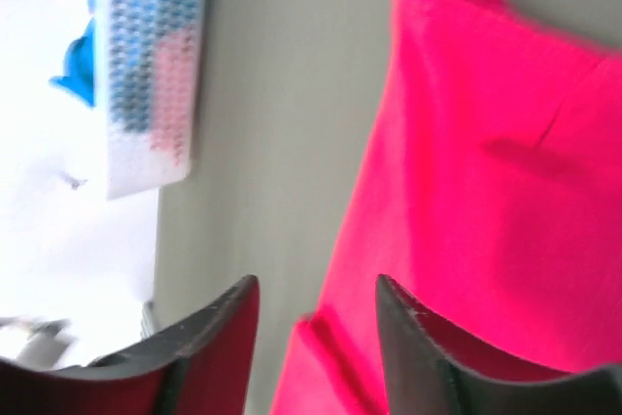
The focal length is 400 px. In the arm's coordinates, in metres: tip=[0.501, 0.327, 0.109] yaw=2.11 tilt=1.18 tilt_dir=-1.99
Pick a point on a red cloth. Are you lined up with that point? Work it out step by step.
Red cloth: pixel (490, 184)
Going straight down, the gripper lands at: (437, 268)
Gap right in the picture ≈ 0.030 m
Gap up in the picture ≈ 0.038 m
Picture right, in the arm's axes = (cos(yaw), sin(yaw)) = (cos(2.11), sin(2.11)) = (-0.513, 0.858)
Picture up, in the arm's axes = (-sin(yaw), cos(yaw)) = (-0.858, -0.513)
Move = gap right × picture right + gap up × picture up = 0.030 × (-0.513, 0.858) + 0.038 × (-0.858, -0.513) = (-0.048, 0.006) m
Target = tip + move = (0.501, 0.327) + (-0.048, 0.006) = (0.453, 0.333) m
Length of the move = √((-0.048)² + 0.006²) = 0.048 m
Lined up (within 0.02 m)? 0.048 ≥ 0.02, so no
